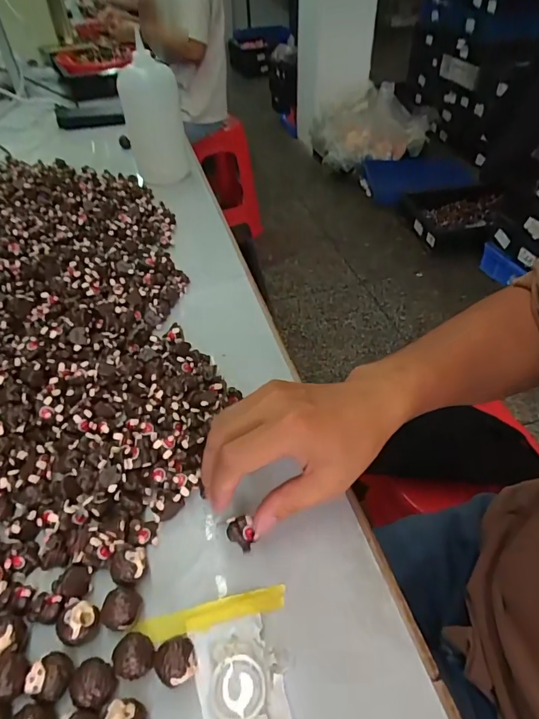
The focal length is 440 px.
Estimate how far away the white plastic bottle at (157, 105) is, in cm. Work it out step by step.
Edges: (135, 24), (170, 184)
Actual size: about 30.0 cm
Size in the image = sqrt((170 - 135)^2 + (184 - 24)^2) = 164 px
Depth = focal length * actual size / size in the image = 440 * 30.0 / 164 = 80.5 cm
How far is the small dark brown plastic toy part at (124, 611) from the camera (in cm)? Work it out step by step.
Edges: (121, 586), (121, 630)
Actual size: about 2.9 cm
Size in the image = 630 - 586 = 44 px
Depth = focal length * actual size / size in the image = 440 * 2.9 / 44 = 29.0 cm
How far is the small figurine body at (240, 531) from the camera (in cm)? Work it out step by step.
Edges: (243, 515), (243, 552)
Actual size: about 2.7 cm
Size in the image = 552 - 515 = 37 px
Depth = focal length * actual size / size in the image = 440 * 2.7 / 37 = 32.1 cm
